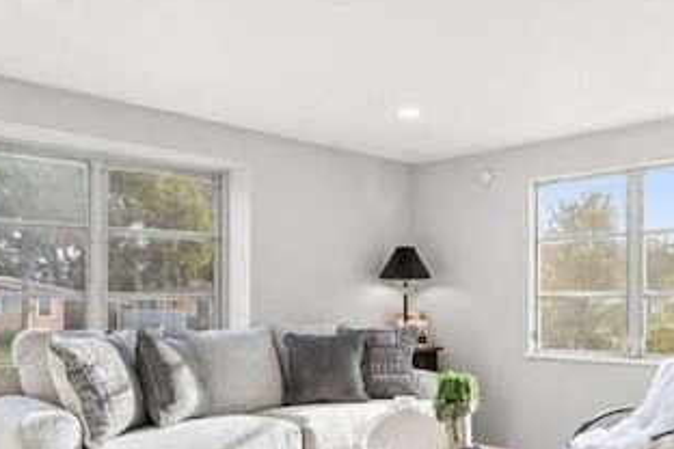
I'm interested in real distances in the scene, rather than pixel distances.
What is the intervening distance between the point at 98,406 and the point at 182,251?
1.71 meters

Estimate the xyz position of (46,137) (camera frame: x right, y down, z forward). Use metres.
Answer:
(-1.51, -0.45, 4.22)

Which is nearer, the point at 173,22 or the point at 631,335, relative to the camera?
the point at 173,22

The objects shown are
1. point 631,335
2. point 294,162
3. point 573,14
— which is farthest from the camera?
point 294,162

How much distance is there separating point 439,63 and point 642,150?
1.72 meters

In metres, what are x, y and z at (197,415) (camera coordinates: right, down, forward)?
(-0.69, 0.97, 3.72)

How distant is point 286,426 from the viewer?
3649 millimetres

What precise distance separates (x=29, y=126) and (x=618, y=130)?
3.37 meters

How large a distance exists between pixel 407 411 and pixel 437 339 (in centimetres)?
283

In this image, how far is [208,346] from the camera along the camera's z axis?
158 inches

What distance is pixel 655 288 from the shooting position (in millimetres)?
4279

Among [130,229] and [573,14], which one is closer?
[573,14]

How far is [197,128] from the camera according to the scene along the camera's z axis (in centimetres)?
470

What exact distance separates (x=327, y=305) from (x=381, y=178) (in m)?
1.10

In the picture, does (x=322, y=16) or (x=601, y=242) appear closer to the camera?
(x=322, y=16)

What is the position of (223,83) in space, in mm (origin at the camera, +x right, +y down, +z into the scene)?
(-552, -709, 3915)

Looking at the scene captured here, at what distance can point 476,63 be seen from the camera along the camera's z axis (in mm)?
3374

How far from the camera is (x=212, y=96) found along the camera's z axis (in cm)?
417

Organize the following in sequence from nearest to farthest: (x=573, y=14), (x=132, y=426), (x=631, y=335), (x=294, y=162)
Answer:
(x=573, y=14)
(x=132, y=426)
(x=631, y=335)
(x=294, y=162)

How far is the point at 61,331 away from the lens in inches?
162

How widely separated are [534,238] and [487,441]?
1.52 m

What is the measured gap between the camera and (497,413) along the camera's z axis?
16.5ft

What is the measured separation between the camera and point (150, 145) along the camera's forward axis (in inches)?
177
